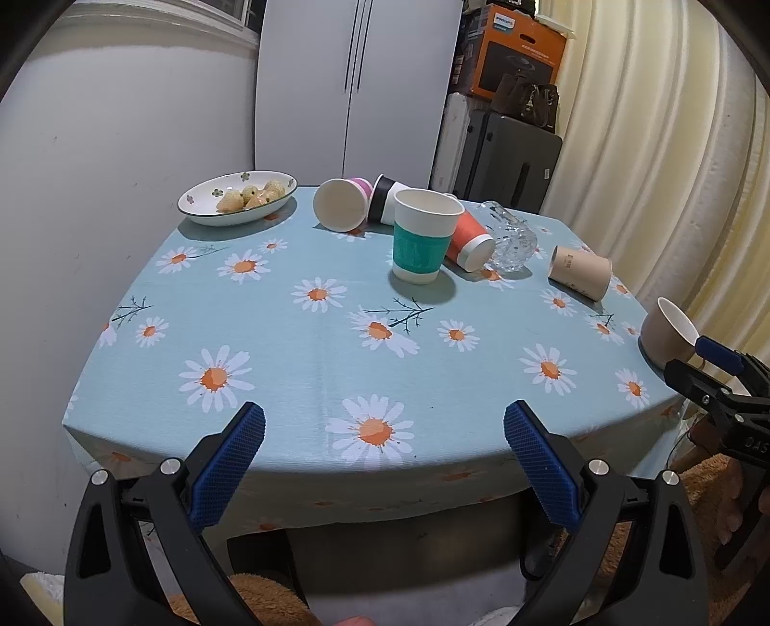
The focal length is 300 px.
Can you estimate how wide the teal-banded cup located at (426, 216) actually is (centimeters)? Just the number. 6.0
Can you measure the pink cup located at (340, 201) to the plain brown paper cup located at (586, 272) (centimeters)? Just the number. 35.9
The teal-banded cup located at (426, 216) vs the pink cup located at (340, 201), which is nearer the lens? teal-banded cup
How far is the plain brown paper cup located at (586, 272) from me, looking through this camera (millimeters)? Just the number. 348
